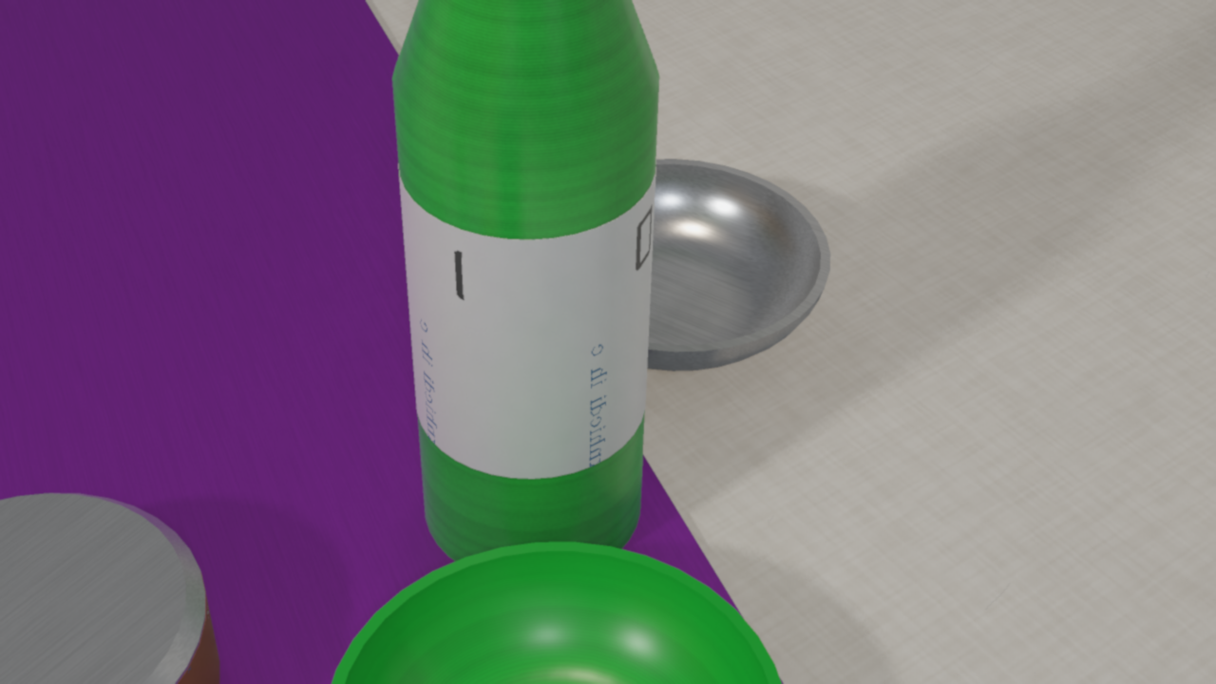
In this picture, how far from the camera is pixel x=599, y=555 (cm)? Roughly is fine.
roughly 43 centimetres
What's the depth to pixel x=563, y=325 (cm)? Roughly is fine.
roughly 40 centimetres
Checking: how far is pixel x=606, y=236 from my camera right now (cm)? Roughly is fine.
roughly 39 centimetres
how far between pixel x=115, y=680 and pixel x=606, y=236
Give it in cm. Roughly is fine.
roughly 15 centimetres
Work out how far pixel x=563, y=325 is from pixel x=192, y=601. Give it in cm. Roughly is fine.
roughly 11 centimetres
